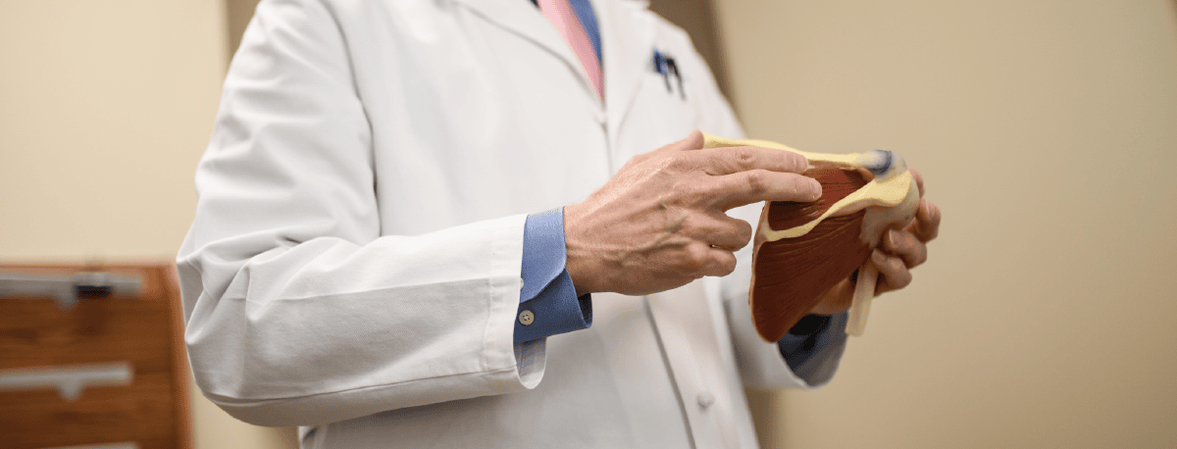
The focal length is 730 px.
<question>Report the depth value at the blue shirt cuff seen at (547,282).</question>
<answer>That's 49.6 cm.</answer>
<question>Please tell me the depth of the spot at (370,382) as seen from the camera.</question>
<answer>I'd estimate 49.0 cm.</answer>
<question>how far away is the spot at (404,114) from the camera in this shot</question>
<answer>Close to 61.8 cm.</answer>
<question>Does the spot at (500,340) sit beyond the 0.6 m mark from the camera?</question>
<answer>no</answer>
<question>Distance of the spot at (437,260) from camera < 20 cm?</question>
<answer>no</answer>
